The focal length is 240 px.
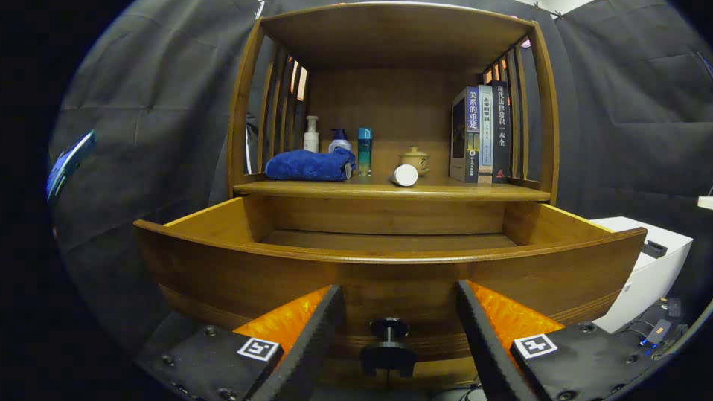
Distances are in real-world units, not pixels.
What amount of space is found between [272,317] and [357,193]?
0.886 ft

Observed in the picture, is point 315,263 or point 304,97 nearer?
point 315,263

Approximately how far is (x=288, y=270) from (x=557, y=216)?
1.097 feet

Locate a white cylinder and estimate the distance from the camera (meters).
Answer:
(405, 175), 0.409 meters

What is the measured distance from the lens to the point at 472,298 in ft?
0.390

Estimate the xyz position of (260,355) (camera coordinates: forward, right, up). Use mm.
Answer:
(68, -40, -66)

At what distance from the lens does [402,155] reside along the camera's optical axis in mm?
614

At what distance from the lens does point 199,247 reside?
17.2 centimetres

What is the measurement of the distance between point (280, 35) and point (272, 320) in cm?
65.6

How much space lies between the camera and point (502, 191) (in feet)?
1.137

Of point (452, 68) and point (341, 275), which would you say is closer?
point (341, 275)

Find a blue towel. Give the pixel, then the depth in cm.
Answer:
(311, 164), 50.0 cm

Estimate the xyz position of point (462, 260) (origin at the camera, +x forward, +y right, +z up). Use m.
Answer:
(0.142, 0.067, -0.046)

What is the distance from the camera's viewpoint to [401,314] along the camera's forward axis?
0.153 m

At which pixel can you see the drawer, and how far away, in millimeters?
[395,263], 148 millimeters

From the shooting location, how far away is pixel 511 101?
0.410 meters

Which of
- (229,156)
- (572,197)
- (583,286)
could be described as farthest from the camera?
(572,197)

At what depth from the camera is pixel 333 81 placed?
27.08 inches

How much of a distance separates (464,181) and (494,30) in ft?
1.366

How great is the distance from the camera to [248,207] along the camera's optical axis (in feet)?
1.346
